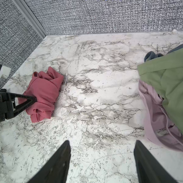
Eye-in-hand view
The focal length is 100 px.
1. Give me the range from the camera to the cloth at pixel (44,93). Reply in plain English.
Relative to the camera, the cloth at pixel (44,93) sits at a depth of 36.2 cm.
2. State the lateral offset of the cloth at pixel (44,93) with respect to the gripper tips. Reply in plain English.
The lateral move that lines the hand up with the cloth at pixel (44,93) is 20.1 cm to the left.
